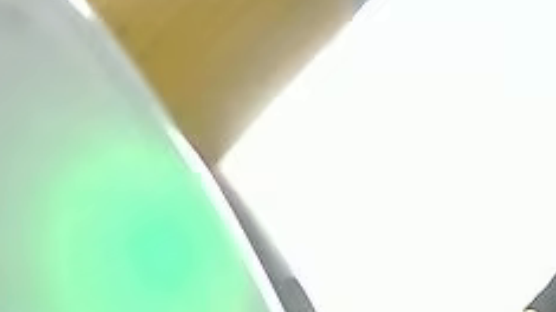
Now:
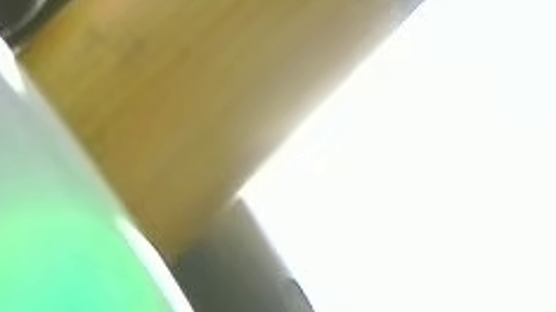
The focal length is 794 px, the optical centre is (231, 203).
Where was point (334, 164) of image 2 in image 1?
[375, 133]
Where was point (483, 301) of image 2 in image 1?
[503, 224]
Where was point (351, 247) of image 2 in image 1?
[393, 211]
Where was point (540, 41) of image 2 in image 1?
out of view
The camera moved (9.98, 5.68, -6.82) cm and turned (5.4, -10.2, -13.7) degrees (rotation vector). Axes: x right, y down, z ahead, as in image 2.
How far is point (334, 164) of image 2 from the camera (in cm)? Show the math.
In image 1: (375, 133)
Lens distortion: small
Without the rotation = (375, 133) rotated by (-5.4, 10.2, 13.7) degrees = (530, 261)
Disparity in x = 530 - 334 = 196 px
Pixels from centre = 530 - 231 = 299 px
Depth = (focal length · move right - pixels from centre · move ahead) / disparity = (794 · 9.98 - 299 · (-6.82)) / 196 = (7924.12 - (-2039.18)) / 196 = 9963.3 / 196 = 50.8 cm
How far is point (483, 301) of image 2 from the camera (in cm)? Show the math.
In image 1: (503, 224)
Lens distortion: small
Without the rotation = (503, 224) rotated by (-5.4, 10.2, 13.7) degrees = (652, 392)
Disparity in x = 652 - 483 = 169 px
Pixels from centre = 652 - 231 = 421 px
Depth = (focal length · move right - pixels from centre · move ahead) / disparity = (794 · 9.98 - 421 · (-6.82)) / 169 = (7924.12 - (-2871.22)) / 169 = 10795.34 / 169 = 63.9 cm
